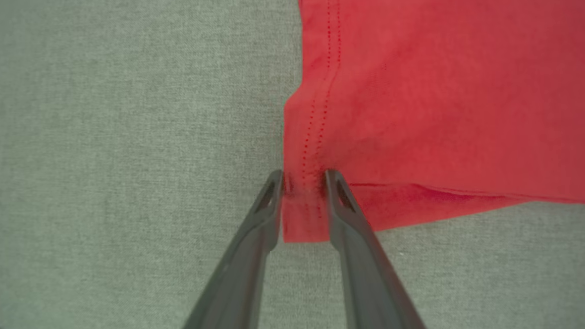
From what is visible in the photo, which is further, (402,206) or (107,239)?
(107,239)

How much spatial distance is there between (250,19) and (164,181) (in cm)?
8.9

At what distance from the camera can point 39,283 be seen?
135mm

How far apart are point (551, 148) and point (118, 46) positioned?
20.9cm

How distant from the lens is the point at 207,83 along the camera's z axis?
0.119 m

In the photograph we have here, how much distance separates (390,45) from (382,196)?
0.213ft

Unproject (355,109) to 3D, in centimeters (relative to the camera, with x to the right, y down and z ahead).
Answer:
(2.7, -2.3, 10.3)

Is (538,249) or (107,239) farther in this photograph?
(107,239)

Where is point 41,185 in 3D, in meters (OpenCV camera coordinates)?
(-0.135, 0.012, 0.132)

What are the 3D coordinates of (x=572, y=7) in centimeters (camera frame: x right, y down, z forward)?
(12.2, -6.9, 9.2)

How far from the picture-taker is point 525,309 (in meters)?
0.113

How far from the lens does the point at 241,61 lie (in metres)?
0.117

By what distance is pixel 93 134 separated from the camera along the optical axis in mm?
127

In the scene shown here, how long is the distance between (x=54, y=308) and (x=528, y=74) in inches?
10.32

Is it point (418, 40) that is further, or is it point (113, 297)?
point (113, 297)

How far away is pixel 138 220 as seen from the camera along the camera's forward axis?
4.93 inches

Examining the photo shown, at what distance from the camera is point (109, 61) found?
0.127m

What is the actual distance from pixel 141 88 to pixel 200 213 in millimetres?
70

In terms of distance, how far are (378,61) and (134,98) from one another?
0.118 meters

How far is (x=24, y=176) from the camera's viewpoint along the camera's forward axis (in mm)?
134

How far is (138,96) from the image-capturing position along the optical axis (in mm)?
124
